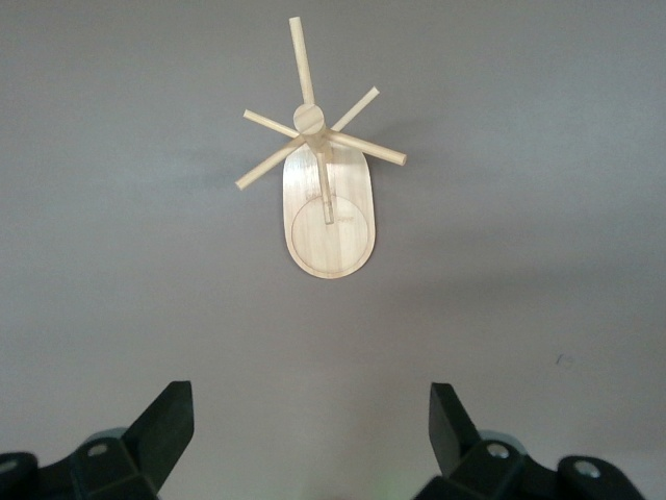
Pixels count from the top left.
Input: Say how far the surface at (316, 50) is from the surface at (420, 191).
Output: about 10.2 inches
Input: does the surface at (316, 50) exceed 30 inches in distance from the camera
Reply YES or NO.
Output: NO
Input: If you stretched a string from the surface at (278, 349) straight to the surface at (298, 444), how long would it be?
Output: about 6.7 inches
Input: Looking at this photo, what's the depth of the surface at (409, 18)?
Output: about 22.9 inches
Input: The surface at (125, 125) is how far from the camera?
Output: about 23.9 inches
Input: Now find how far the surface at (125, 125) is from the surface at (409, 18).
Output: about 17.8 inches
